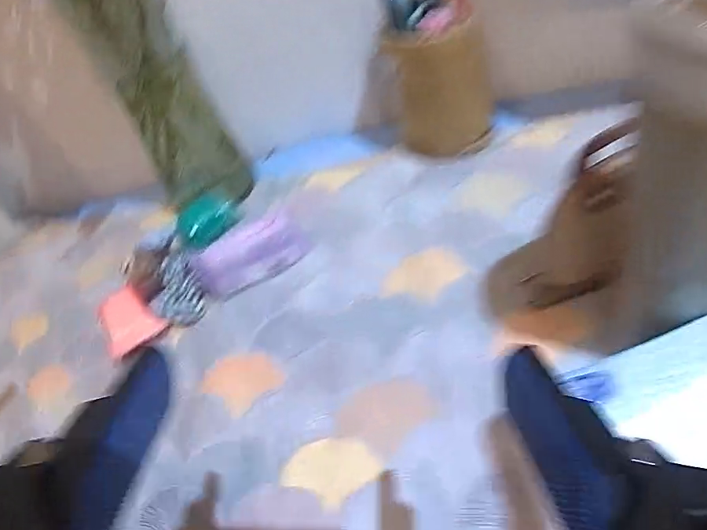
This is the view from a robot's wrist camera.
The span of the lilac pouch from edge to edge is 4.6 cm.
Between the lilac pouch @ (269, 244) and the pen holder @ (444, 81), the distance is 19.1 cm.
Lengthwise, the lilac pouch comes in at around 8.4 cm.
